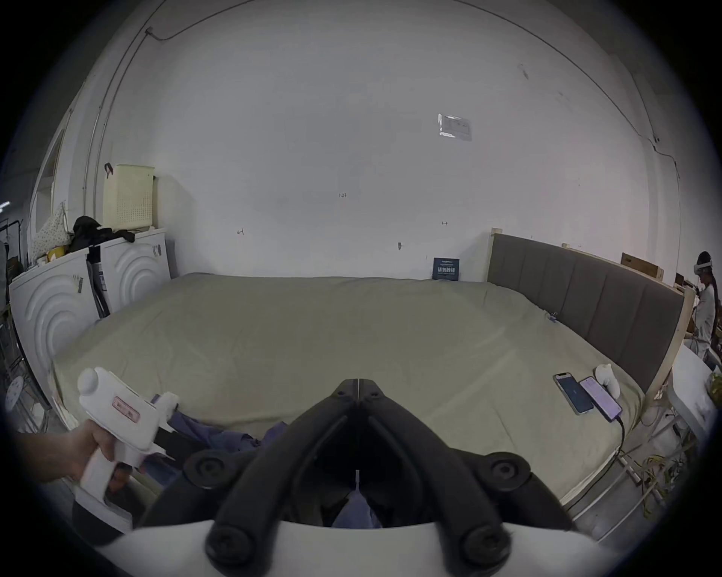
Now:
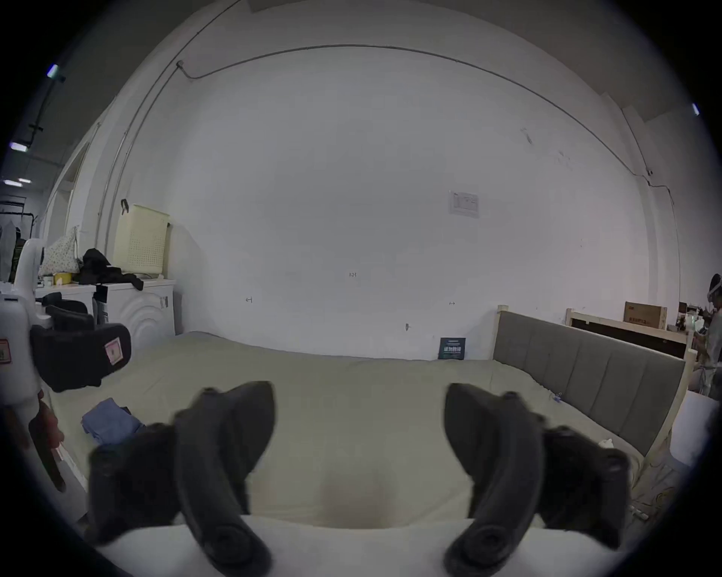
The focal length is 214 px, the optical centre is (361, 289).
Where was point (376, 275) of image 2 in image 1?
[366, 194]
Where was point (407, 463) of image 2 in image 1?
[399, 363]
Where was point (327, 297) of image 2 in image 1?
[317, 219]
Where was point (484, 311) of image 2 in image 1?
[477, 233]
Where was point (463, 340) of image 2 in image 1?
[456, 262]
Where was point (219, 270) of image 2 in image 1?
[209, 208]
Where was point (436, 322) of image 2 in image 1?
[427, 241]
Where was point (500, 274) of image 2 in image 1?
[494, 198]
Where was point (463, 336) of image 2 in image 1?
[457, 257]
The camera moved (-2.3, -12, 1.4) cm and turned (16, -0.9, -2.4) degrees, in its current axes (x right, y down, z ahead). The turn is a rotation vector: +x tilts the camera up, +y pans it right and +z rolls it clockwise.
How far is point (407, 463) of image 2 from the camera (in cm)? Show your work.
Match in image 1: (399, 363)
Lens distortion: too large to triangulate
Estimated depth ≈ 40.4 cm
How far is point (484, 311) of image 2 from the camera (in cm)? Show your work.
Match in image 1: (477, 233)
Lens distortion: too large to triangulate
Estimated depth ≈ 121.4 cm
